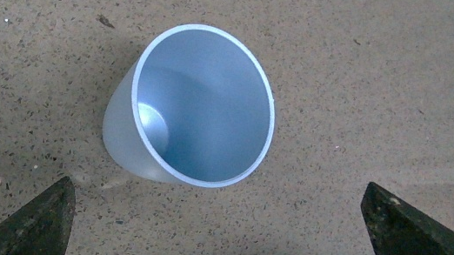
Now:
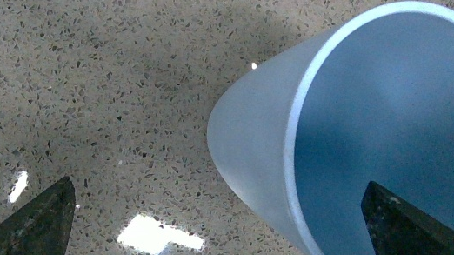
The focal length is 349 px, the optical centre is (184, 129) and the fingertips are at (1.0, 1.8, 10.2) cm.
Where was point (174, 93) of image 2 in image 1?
[74, 109]
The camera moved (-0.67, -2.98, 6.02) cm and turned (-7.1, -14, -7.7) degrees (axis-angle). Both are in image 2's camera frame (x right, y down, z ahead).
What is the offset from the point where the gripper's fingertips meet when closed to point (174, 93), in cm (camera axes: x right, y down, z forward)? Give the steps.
In image 1: (74, 109)
Lens distortion: small
With the camera's turn undone = (74, 109) rotated by (7.1, 14, 7.7) degrees = (168, 58)
Shift in y = 58 − 93 = -35 px
Pixels from centre = 58 − 129 = -71 px
Depth = (focal length × move down − pixels from centre × move ahead) ÷ shift = (349 × (-2.98) − (-71) × 6.02) ÷ (-35) = (-1040.02 − (-427.42)) ÷ (-35) = -612.6 ÷ (-35) = 17.5 cm
Right of the camera = (x − centre x) × depth ÷ focal length = (174 − 184) × 17.5 ÷ 349 = -0.5 cm
Down from the camera = (y − centre y) × depth ÷ focal length = (93 − 129) × 17.5 ÷ 349 = -1.8 cm
Offset = (right, down, depth) − fingertips = (-0.5, -1.8, 17.5) − (1.0, 1.8, 10.2) = (-1.5, -3.6, 7.3) cm
Between the fingers? no
